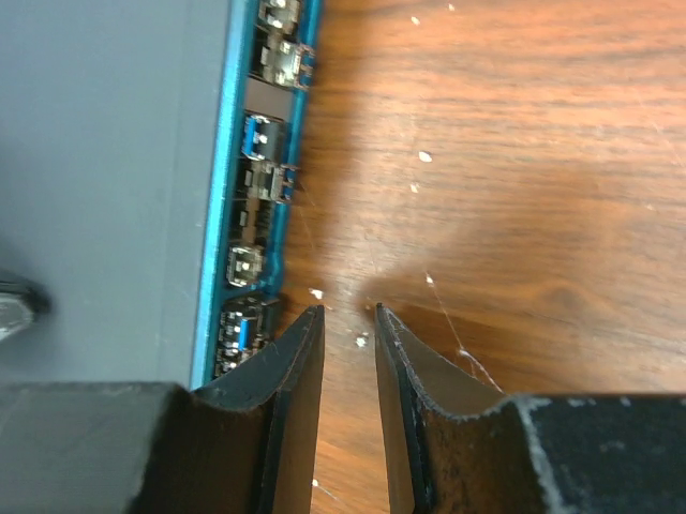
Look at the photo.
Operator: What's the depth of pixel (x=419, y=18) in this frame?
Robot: About 0.14 m
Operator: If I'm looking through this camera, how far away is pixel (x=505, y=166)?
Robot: About 0.13 m
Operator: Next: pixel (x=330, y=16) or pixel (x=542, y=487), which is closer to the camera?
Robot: Pixel (x=542, y=487)
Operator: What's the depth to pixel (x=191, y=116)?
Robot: About 0.13 m
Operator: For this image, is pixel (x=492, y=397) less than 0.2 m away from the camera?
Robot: Yes
